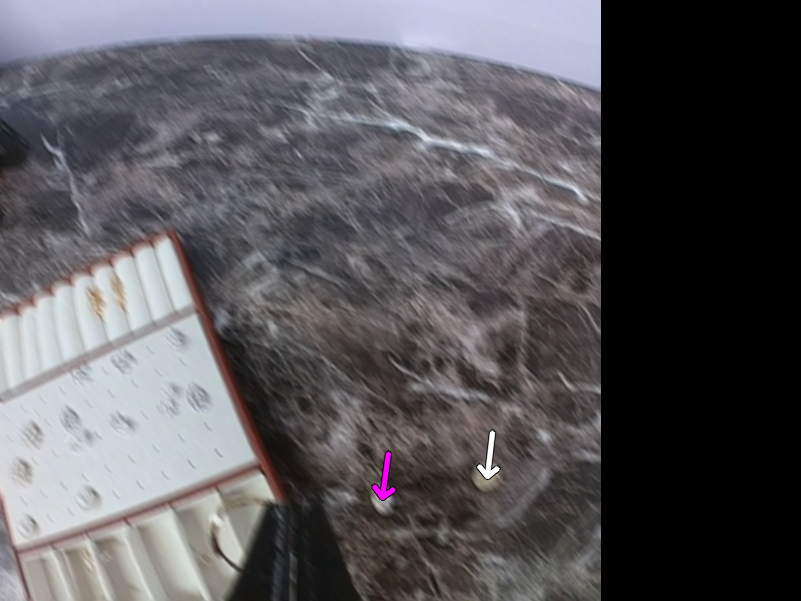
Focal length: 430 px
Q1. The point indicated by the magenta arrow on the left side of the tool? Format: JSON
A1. {"value": false}

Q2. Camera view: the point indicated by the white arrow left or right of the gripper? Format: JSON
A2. {"value": "right"}

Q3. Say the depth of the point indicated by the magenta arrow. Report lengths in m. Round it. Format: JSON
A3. {"value_m": 0.19}

